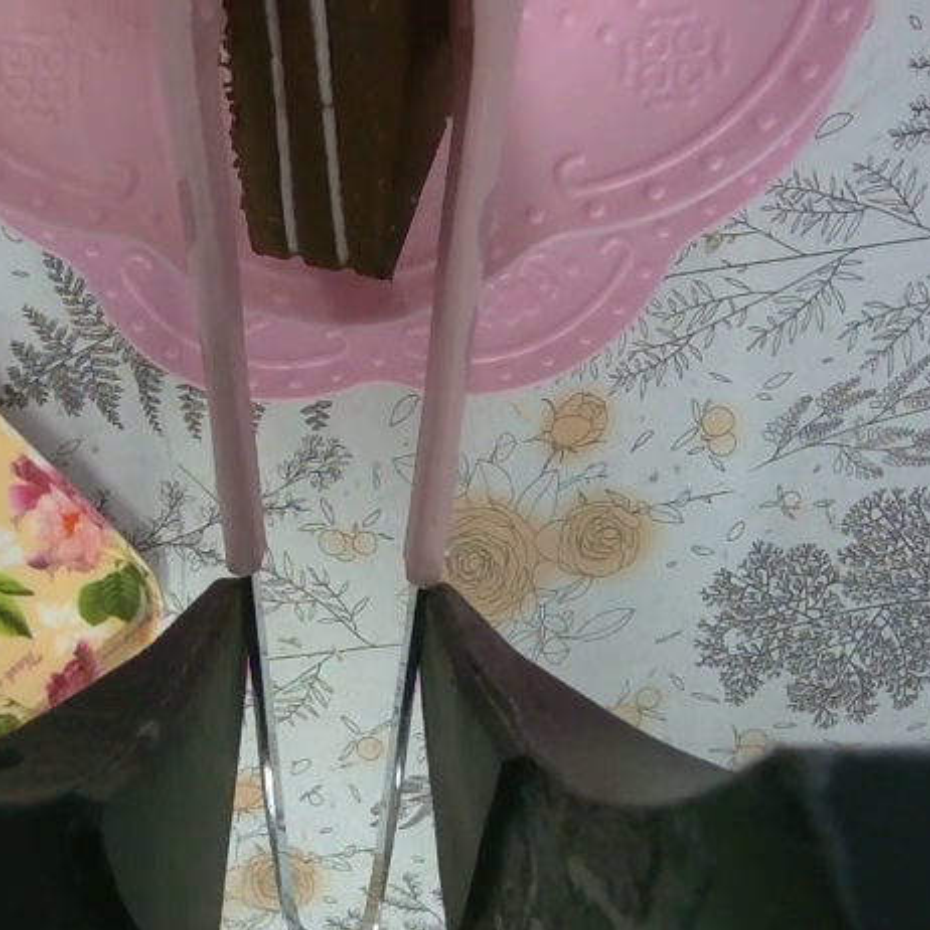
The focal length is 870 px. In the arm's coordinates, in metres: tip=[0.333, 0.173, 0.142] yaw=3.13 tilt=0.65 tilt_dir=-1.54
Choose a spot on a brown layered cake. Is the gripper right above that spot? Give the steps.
Brown layered cake: at (339, 65)
Spot straight below the gripper: (353, 456)
Error right in the picture ≈ 0.002 m
Error up in the picture ≈ 0.080 m
Picture right, in the arm's axes = (cos(yaw), sin(yaw)) = (cos(3.13), sin(3.13)) = (-1.000, 0.012)
Picture up, in the arm's axes = (-sin(yaw), cos(yaw)) = (-0.012, -1.000)
Move = error right · picture right + error up · picture up = 0.002 · (-1.000, 0.012) + 0.080 · (-0.012, -1.000) = (-0.003, -0.080) m
Goal = tip + move = (0.333, 0.173) + (-0.003, -0.080) = (0.330, 0.093) m
Distance to move = √((-0.003)² + (-0.080)²) = 0.080 m
Lined up (within 0.02 m)? 0.080 ≥ 0.02, so no
